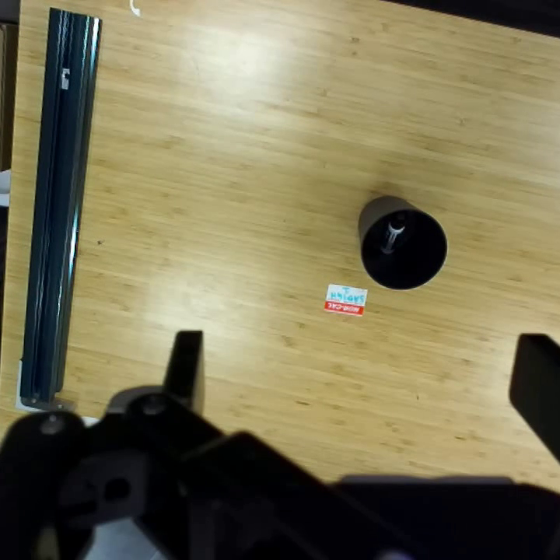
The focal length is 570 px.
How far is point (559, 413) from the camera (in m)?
0.135
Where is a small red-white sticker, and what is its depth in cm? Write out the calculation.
Location: (343, 298)
Opposite edges: (326, 297), (365, 303)
Apparent span = sqrt((365 - 326)^2 + (303 - 297)^2) = 39 px
Real span: about 5.3 cm
Depth = focal length * real span / apparent span = 570 * 5.3 / 39 = 77.5 cm
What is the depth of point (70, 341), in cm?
81.1
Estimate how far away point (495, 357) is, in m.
0.770
